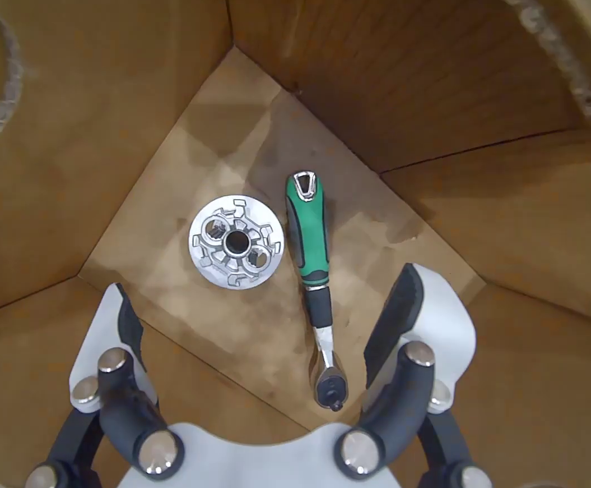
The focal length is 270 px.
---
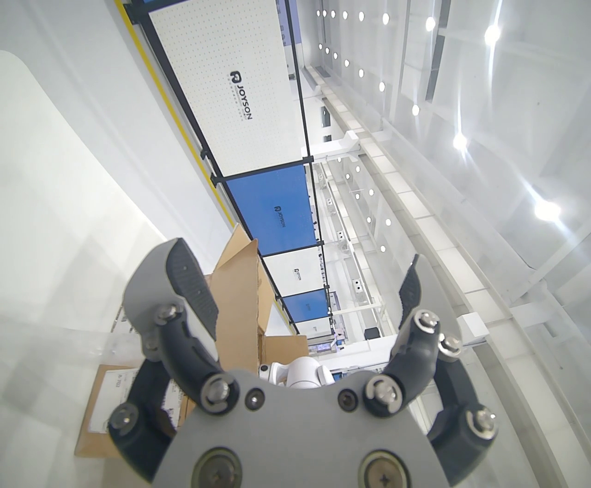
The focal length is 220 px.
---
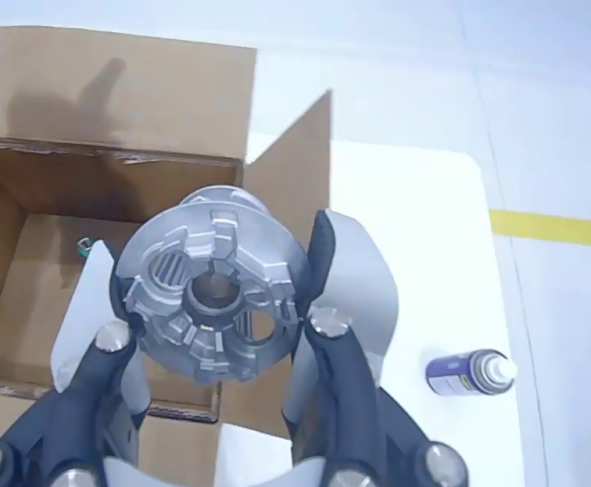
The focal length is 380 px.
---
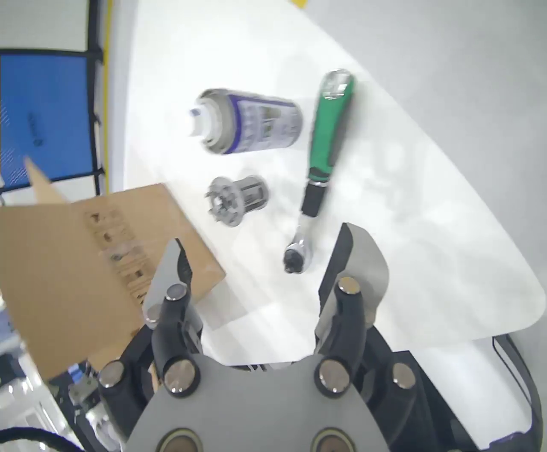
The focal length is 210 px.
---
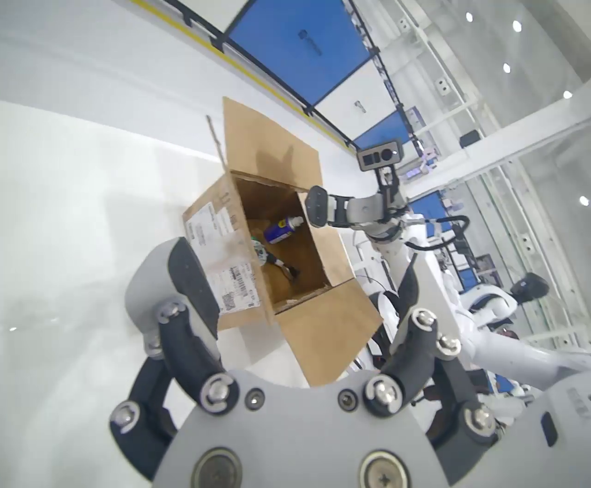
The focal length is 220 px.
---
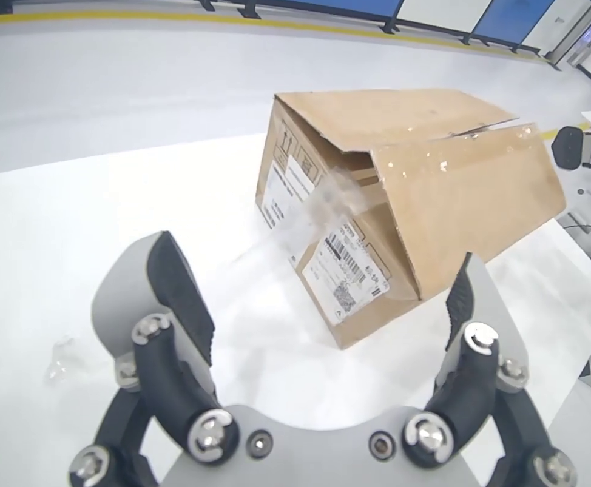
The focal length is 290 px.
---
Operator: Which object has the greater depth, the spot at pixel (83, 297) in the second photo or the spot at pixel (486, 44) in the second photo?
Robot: The spot at pixel (486, 44) in the second photo
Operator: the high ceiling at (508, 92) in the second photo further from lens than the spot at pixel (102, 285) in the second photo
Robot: Yes
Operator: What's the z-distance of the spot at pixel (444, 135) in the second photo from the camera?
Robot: Approximately 191.0 inches
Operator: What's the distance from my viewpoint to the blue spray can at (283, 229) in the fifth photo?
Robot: Approximately 21.3 inches
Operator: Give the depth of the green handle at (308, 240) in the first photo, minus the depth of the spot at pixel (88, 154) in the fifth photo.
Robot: -5.4 inches
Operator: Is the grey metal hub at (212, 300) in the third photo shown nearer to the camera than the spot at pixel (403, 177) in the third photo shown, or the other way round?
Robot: The grey metal hub at (212, 300) in the third photo shown
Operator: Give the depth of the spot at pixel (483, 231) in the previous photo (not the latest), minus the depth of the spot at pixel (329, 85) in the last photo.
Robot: 159.2 inches
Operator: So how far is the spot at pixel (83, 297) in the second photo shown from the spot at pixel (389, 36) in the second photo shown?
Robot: Approximately 312.5 inches
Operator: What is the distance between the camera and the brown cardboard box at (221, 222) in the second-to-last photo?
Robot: Approximately 14.7 inches
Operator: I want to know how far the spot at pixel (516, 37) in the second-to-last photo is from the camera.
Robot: Approximately 140.0 inches
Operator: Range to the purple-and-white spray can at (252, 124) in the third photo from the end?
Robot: Approximately 6.0 inches
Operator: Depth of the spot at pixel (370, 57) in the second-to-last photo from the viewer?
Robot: Approximately 94.5 inches
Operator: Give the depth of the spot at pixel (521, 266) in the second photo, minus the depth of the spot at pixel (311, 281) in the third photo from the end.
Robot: 139.4 inches
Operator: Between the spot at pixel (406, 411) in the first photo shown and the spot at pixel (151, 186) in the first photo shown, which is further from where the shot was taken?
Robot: The spot at pixel (151, 186) in the first photo shown
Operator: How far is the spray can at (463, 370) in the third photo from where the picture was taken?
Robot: Approximately 16.6 inches
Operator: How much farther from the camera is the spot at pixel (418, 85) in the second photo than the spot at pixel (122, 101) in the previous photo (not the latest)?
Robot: 158.2 inches
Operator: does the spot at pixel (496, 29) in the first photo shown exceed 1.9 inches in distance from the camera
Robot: Yes
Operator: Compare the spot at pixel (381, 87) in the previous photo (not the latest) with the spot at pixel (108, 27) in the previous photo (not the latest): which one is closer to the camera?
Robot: The spot at pixel (108, 27) in the previous photo (not the latest)
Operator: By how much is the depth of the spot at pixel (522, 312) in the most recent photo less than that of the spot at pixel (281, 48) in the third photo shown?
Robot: 40.3 inches
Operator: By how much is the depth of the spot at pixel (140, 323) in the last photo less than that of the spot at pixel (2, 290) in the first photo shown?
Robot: 2.0 inches
